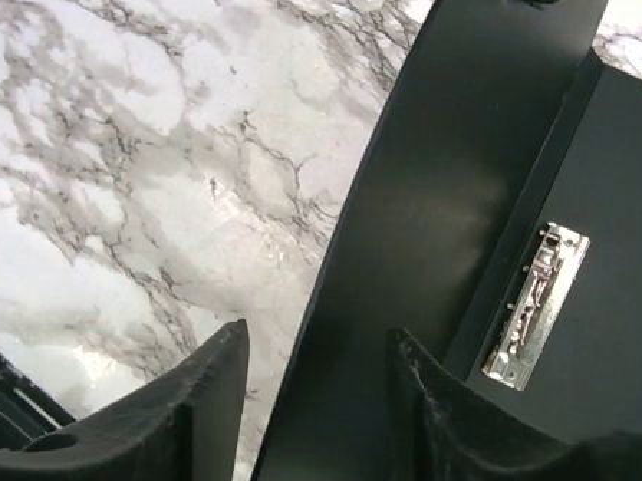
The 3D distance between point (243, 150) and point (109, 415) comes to 30.7 cm.
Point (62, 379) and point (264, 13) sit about 28.1 cm from each other.
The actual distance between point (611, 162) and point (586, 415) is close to 16.6 cm.
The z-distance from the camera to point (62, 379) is 35.0 cm.
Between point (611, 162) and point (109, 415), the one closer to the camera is point (109, 415).
